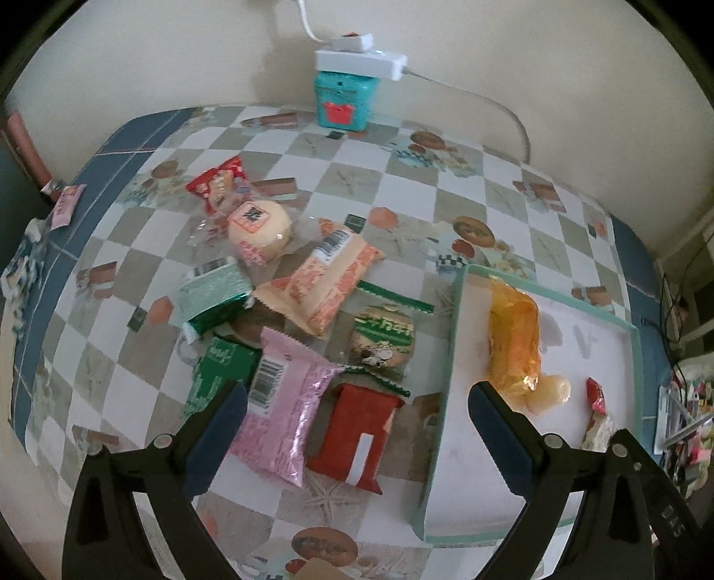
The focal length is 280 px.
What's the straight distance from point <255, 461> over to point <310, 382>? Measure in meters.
about 0.07 m
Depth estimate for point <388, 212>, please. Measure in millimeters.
about 278 mm
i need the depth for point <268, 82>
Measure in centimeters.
about 33 cm
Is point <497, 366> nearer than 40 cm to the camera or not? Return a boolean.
true
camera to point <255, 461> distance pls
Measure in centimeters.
about 16 cm
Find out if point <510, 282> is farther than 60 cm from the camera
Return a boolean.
false
